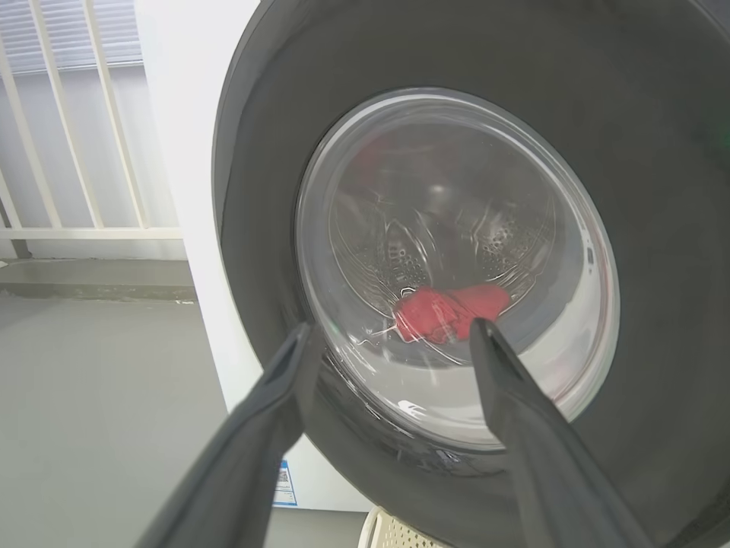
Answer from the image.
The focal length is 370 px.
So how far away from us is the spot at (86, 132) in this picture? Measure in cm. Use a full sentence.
The range from the camera to the spot at (86, 132) is 107 cm.
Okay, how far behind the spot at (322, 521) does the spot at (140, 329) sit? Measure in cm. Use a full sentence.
How much farther the spot at (140, 329) is than the spot at (322, 521) from the camera: 51 cm.
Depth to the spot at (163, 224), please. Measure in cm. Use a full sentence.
The spot at (163, 224) has a depth from the camera of 118 cm.
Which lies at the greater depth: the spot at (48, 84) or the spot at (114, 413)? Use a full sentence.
Checking the spot at (48, 84) against the spot at (114, 413), the farther from the camera turns out to be the spot at (48, 84).
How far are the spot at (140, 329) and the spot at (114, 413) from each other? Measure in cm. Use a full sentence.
The real-world distance between the spot at (140, 329) and the spot at (114, 413) is approximately 33 cm.
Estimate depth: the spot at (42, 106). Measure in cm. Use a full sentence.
Relative to the camera, the spot at (42, 106) sits at a depth of 104 cm.
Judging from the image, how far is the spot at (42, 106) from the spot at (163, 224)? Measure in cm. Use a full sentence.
The straight-line distance between the spot at (42, 106) and the spot at (163, 224) is 43 cm.
